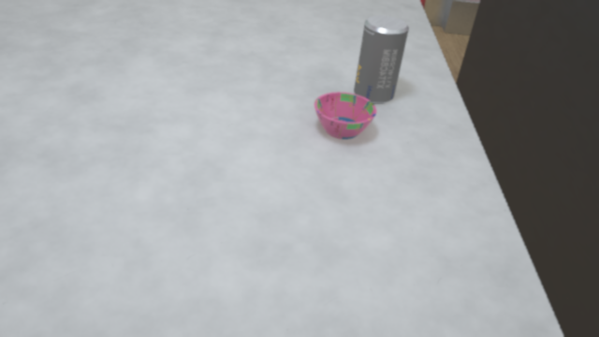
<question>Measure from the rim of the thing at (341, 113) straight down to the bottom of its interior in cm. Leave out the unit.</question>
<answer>3.5</answer>
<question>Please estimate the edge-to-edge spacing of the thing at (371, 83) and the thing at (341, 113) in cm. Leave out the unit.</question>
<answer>5.1</answer>
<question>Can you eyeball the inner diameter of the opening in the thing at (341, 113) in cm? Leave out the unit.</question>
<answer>8.0</answer>
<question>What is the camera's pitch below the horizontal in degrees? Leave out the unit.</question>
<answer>37</answer>
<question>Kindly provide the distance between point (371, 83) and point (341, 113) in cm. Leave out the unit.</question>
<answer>7.6</answer>
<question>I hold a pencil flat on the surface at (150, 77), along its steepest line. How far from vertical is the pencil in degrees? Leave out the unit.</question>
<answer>90</answer>
